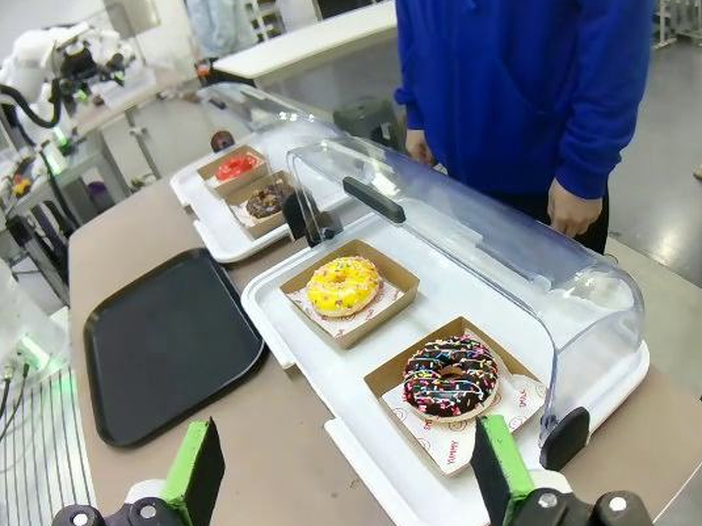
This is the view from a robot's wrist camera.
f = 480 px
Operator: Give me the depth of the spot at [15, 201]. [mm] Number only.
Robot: 1763
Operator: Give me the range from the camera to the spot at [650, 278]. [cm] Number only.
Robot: 149.2
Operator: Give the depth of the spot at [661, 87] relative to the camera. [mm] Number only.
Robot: 2697
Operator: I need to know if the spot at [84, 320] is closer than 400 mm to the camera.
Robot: no
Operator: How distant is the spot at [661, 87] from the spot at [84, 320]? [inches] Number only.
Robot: 140.7
